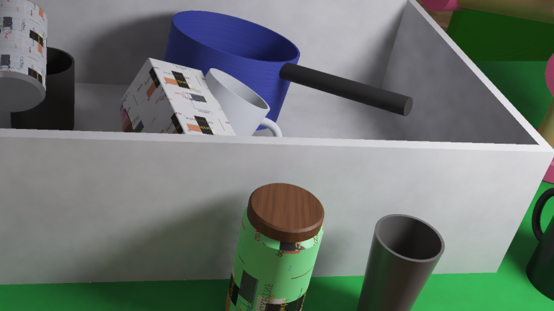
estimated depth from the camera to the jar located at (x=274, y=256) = 57.4 centimetres.
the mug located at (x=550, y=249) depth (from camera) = 74.5 centimetres.
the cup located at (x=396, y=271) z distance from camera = 61.0 centimetres.
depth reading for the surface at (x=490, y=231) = 73.8 centimetres.
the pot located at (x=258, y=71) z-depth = 80.8 centimetres.
